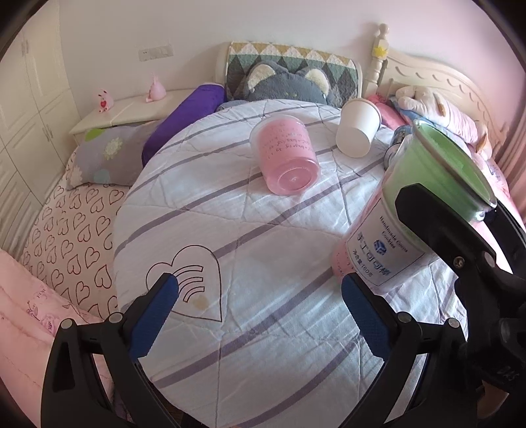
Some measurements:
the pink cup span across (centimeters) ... 5.7
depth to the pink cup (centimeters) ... 17.4
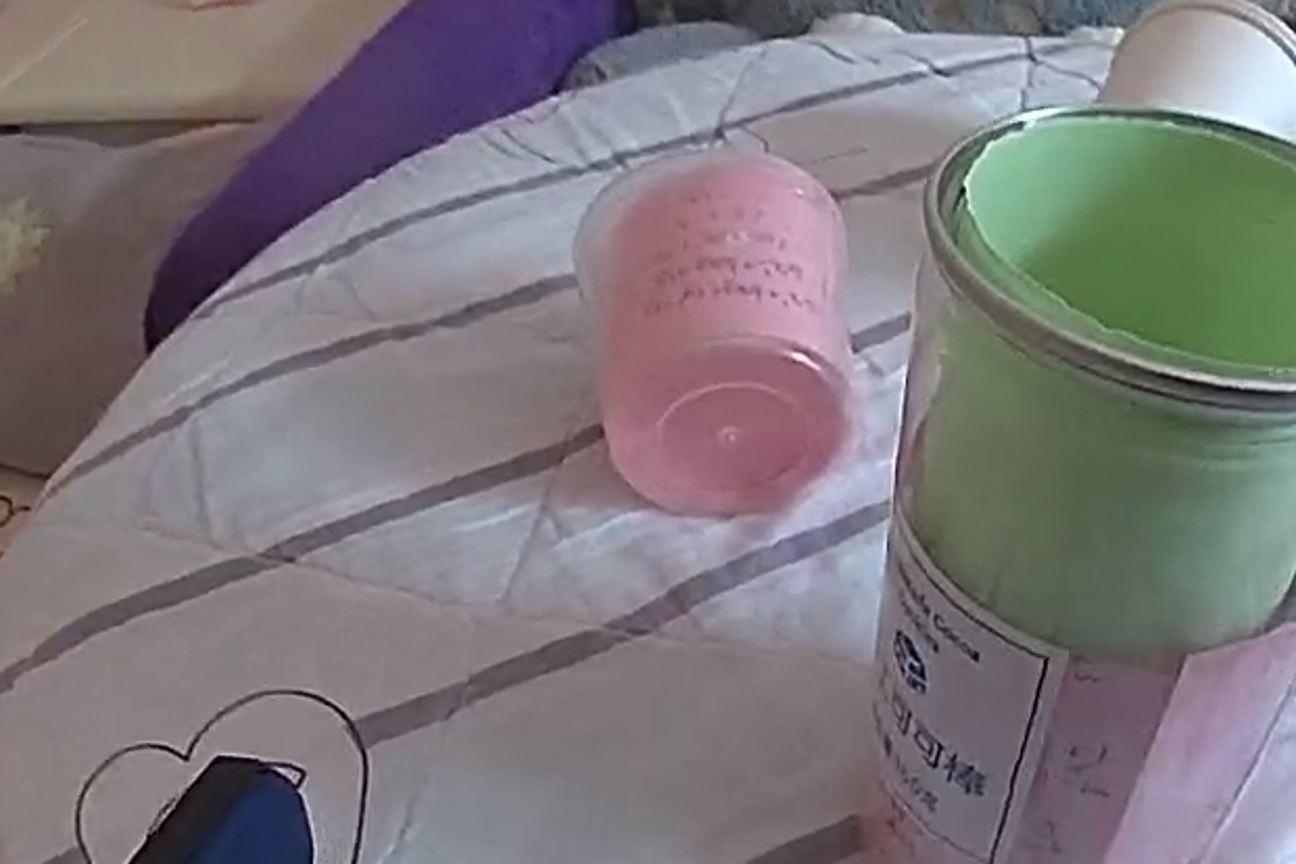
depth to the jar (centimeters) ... 14.6
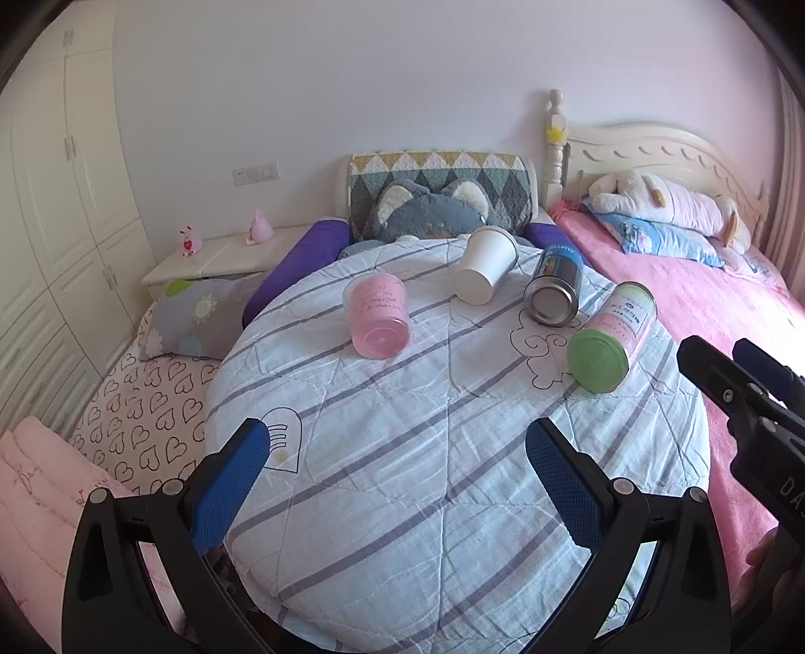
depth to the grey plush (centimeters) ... 91.5
